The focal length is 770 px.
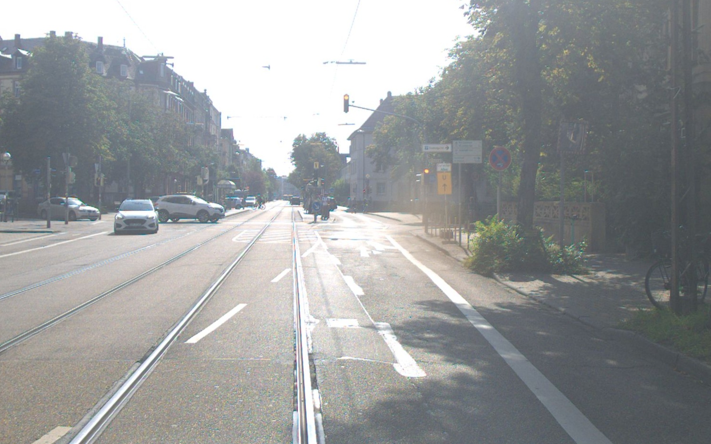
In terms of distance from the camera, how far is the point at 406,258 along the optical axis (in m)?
21.6

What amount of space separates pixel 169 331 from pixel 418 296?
4975 mm

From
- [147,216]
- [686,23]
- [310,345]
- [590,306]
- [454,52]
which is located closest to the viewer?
[310,345]

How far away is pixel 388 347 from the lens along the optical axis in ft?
26.3

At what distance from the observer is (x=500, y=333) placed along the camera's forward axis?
9.35 metres

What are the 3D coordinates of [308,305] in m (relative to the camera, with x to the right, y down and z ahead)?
(-0.67, 1.12, 10.94)

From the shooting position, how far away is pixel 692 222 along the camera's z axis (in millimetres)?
9752

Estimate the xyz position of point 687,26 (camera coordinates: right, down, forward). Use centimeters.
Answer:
(419, -236, 972)

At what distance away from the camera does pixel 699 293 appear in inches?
383

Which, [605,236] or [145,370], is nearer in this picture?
[145,370]

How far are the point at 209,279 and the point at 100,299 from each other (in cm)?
297

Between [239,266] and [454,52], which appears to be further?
[454,52]

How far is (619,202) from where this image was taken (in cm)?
1994

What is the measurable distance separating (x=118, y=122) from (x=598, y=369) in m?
61.9

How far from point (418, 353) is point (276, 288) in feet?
17.9

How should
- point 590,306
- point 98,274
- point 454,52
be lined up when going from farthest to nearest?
point 454,52, point 98,274, point 590,306

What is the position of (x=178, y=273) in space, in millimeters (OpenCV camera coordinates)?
(-3561, 992, 15423)

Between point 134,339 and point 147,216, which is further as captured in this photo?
point 147,216

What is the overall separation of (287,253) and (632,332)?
42.6 feet

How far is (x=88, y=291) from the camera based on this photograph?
41.2 feet

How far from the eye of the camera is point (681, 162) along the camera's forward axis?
31.7ft

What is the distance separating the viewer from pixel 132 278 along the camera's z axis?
1462 cm

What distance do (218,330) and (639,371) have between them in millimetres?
4491
